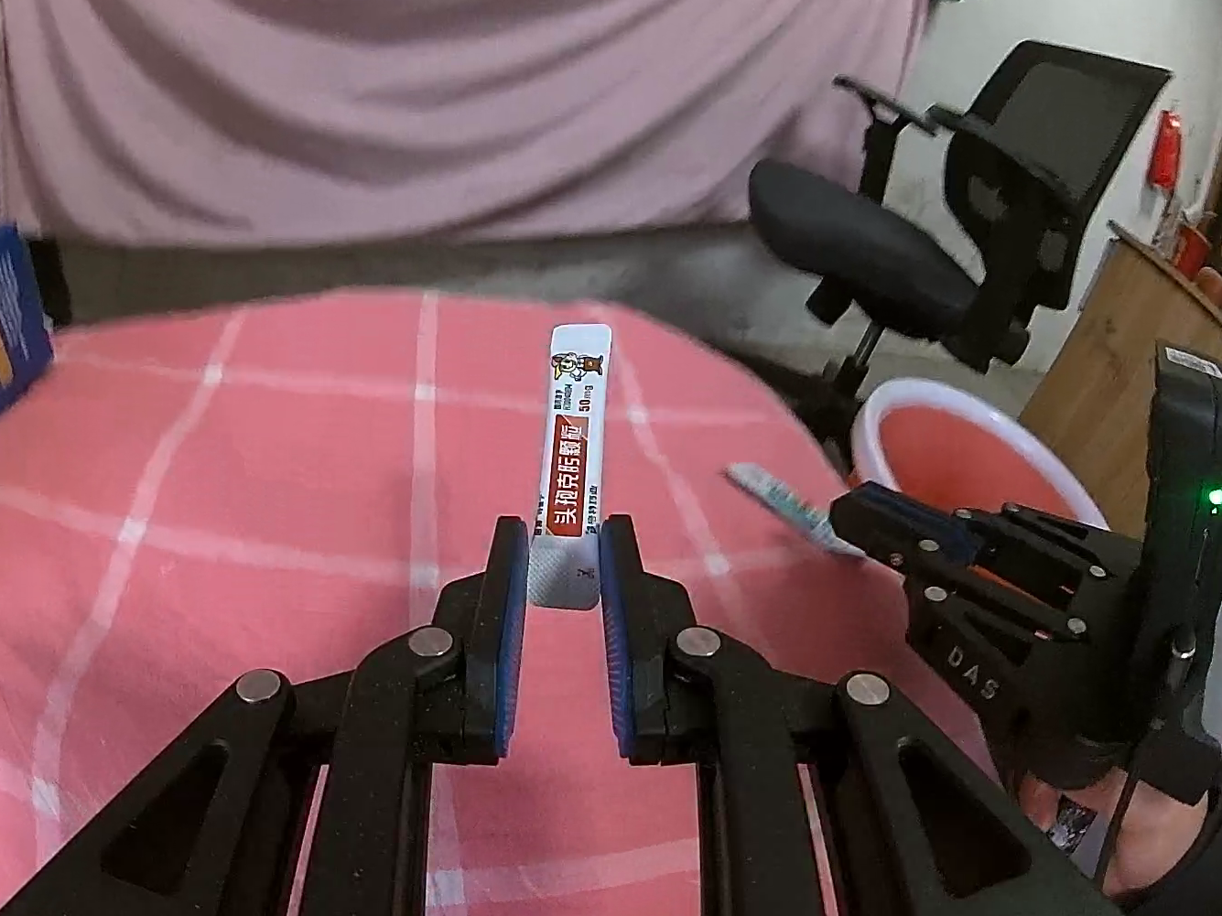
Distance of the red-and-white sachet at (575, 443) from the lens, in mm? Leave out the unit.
132

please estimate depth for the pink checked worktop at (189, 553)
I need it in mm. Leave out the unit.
149

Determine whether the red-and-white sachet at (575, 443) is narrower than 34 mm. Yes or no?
yes

